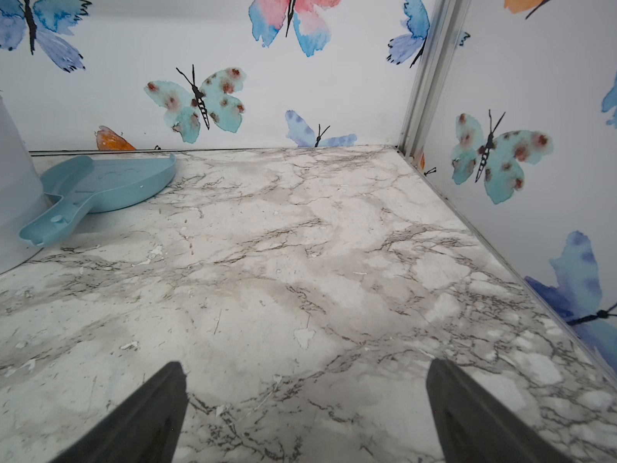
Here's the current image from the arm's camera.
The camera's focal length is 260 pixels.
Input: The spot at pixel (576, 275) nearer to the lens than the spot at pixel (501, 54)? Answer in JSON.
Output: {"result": true}
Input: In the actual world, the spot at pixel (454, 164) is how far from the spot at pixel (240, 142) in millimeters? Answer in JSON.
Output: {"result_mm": 359}
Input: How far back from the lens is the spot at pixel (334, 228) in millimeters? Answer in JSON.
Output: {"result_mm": 297}
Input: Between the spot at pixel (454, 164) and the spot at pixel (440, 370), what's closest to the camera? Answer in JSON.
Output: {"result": "spot at pixel (440, 370)"}
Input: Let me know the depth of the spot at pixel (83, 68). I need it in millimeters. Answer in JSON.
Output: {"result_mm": 358}
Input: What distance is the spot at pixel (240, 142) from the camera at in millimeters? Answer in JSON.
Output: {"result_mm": 460}
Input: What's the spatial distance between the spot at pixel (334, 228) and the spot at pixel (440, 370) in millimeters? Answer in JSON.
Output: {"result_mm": 216}
